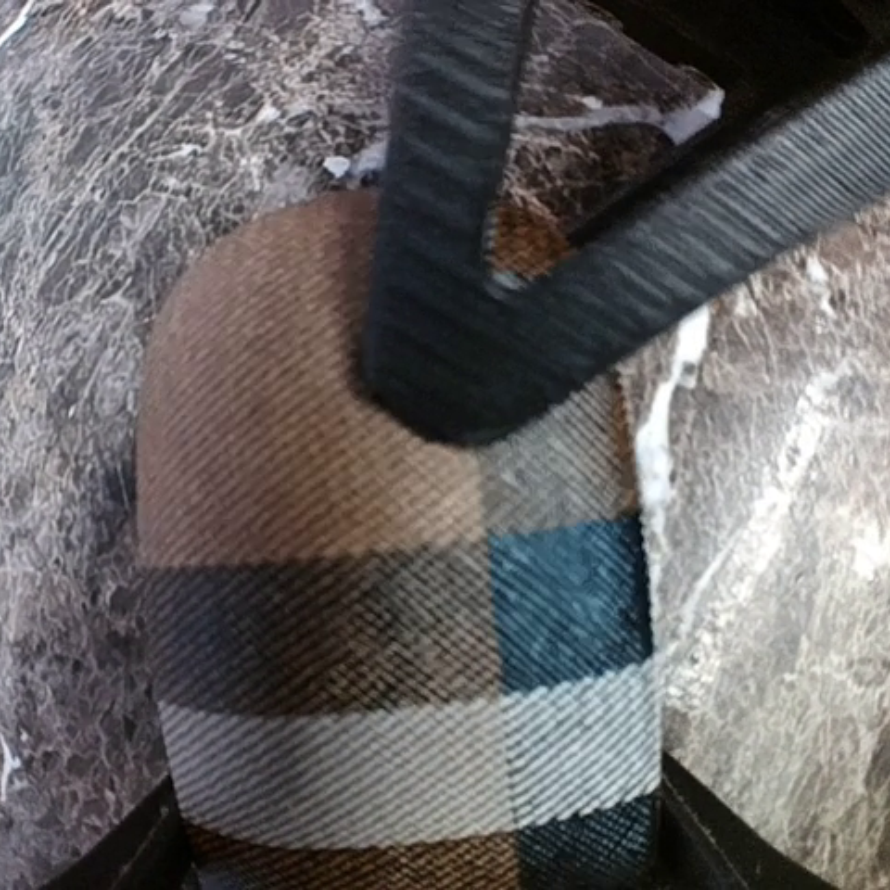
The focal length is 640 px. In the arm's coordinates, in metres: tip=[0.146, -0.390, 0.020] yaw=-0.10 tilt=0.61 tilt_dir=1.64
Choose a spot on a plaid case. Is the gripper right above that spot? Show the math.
Plaid case: at (401, 625)
Going straight down, the gripper lands at: (428, 784)
Gap right in the picture ≈ 0.002 m
Gap up in the picture ≈ 0.029 m
Picture right, in the arm's axes = (cos(yaw), sin(yaw)) = (cos(-0.10), sin(-0.10)) = (0.995, -0.100)
Picture up, in the arm's axes = (-sin(yaw), cos(yaw)) = (0.100, 0.995)
Move = gap right × picture right + gap up × picture up = 0.002 × (0.995, -0.100) + 0.029 × (0.100, 0.995) = (0.005, 0.029) m
New position = tip + move = (0.146, -0.390) + (0.005, 0.029) = (0.151, -0.361) m
Distance to move = √(0.005² + 0.029²) = 0.029 m
Lined up (within 0.02 m)? 0.029 ≥ 0.02, so no
